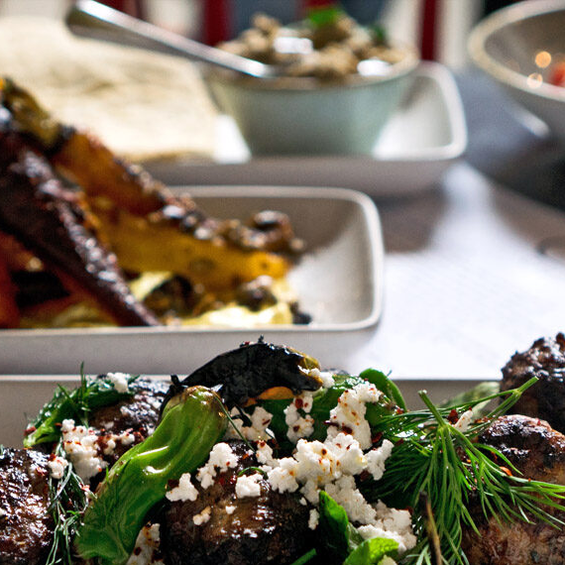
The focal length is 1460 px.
At what distance from the camera does the flatbread appear in inches? Number only. 31.1
How far does the camera sit from the white rectangular plate located at (371, 173) in inches? Number only. 27.7
For the log: distance between the white rectangular plate located at (371, 173) and the flatbread located at (92, 83) in inches? Number only. 7.1
